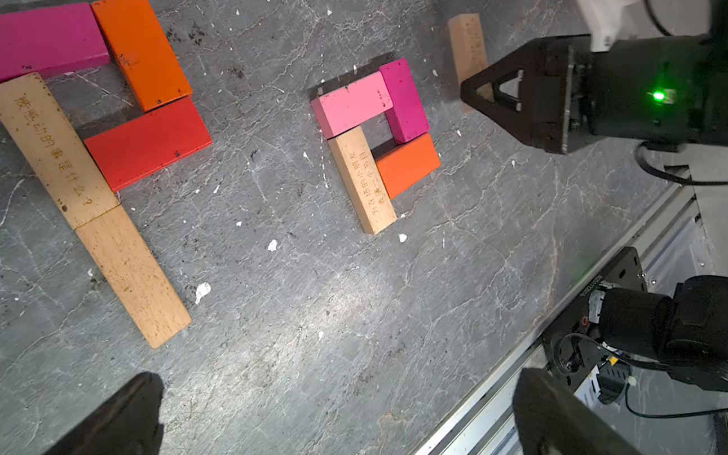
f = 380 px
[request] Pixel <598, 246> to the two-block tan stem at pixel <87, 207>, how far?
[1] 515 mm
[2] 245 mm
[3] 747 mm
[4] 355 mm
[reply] 1
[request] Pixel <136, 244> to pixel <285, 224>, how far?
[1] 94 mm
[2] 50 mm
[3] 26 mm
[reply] 1
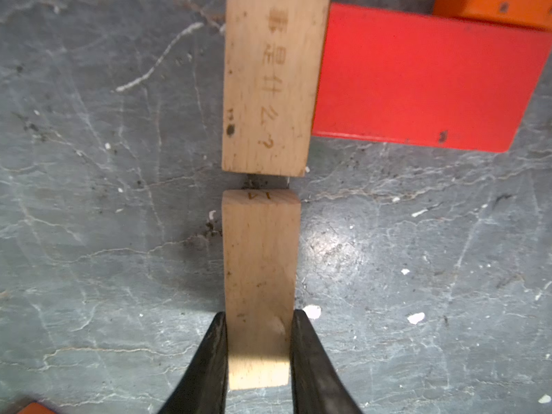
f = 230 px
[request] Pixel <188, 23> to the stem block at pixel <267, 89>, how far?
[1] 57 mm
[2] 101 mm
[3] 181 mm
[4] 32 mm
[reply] 4
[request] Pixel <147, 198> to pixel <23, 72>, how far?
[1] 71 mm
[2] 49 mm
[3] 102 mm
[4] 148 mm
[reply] 2
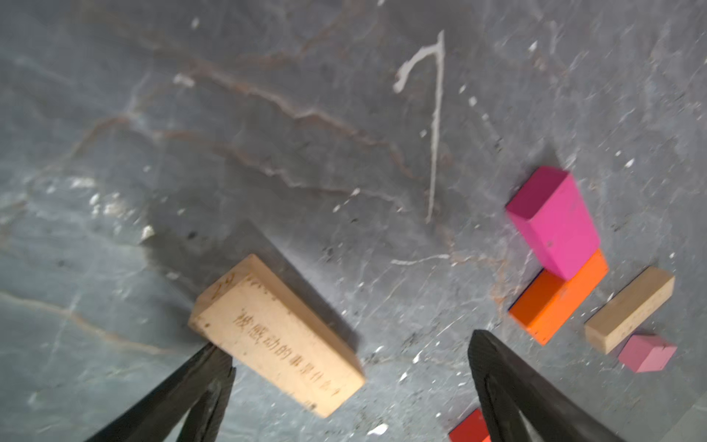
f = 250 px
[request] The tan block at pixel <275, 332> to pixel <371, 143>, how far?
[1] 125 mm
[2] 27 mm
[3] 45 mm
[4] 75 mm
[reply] 4
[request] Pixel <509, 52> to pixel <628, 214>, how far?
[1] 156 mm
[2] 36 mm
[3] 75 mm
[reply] 1
